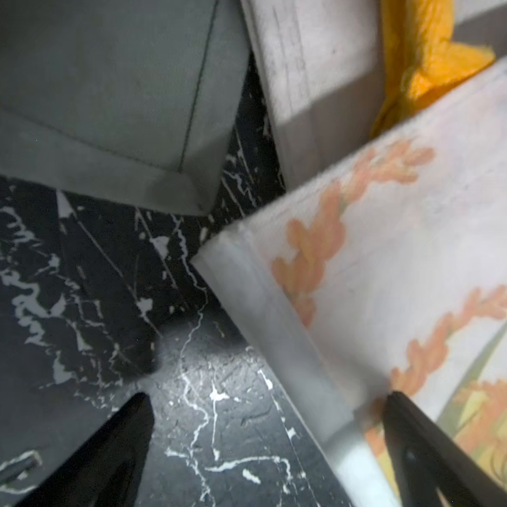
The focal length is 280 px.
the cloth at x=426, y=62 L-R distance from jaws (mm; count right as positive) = 48
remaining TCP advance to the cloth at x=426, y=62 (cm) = 4
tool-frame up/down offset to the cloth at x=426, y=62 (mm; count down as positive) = -96
